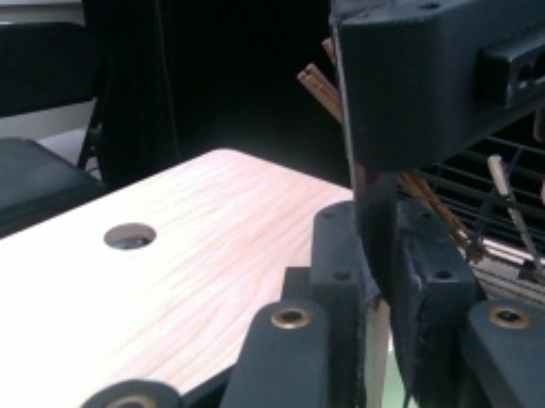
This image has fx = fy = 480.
**Question:** closer one? the point at (1, 364) / the slim metal fork at (367, 221)
Options: the point at (1, 364) | the slim metal fork at (367, 221)
**Answer:** the slim metal fork at (367, 221)

**Question:** What's the camera depth reading for the point at (351, 292)?
Options: 14.3 centimeters | 4.2 centimeters | 7.7 centimeters | 2.2 centimeters
**Answer:** 7.7 centimeters

**Question:** Estimate the distance from the camera to the point at (25, 371).
Options: 16.3 centimeters | 34.9 centimeters
**Answer:** 34.9 centimeters

**Question:** Calculate the distance from the point at (25, 371) to the slim metal fork at (367, 221).
Options: 18.2 centimeters | 33.9 centimeters
**Answer:** 33.9 centimeters

**Question:** Find the depth of the point at (40, 256).
Options: 187.6 centimeters | 377.0 centimeters | 46.5 centimeters | 93.4 centimeters
**Answer:** 46.5 centimeters

**Question:** Tell me if the point at (241, 340) is nearer to the camera than 20 centimeters.
Options: No | Yes
**Answer:** No

